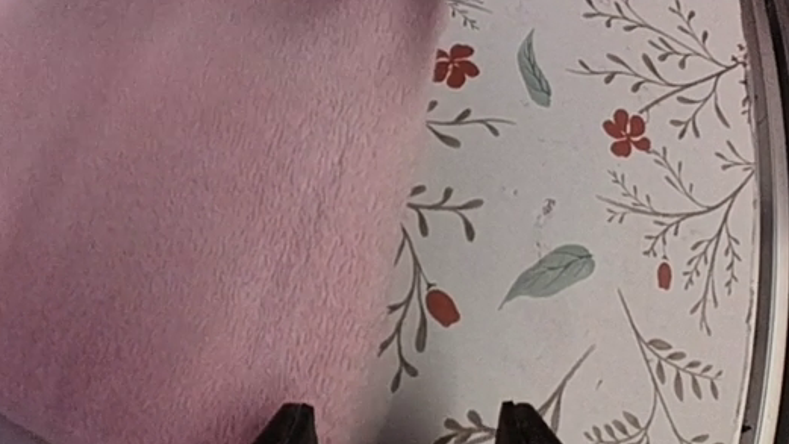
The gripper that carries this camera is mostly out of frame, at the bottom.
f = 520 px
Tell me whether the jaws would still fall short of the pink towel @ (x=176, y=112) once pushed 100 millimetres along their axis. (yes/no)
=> no
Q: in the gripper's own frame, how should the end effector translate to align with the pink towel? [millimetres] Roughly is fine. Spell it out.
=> sixty-nine millimetres to the left / forty millimetres up
